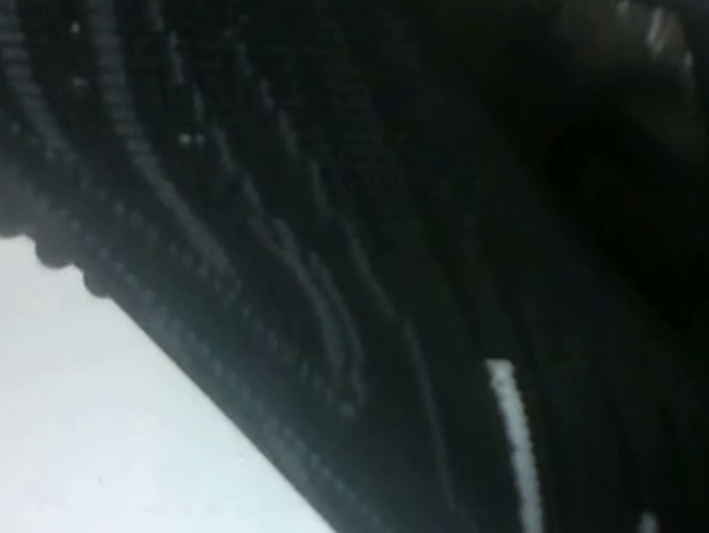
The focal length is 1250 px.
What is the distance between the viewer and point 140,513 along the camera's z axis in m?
0.41

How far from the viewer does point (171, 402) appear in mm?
420

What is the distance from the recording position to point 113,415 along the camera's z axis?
421 millimetres

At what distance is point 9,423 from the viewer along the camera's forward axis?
1.398ft

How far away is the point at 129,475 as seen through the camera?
1.350 feet

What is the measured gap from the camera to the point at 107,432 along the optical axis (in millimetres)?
419

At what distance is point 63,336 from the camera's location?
0.44 m
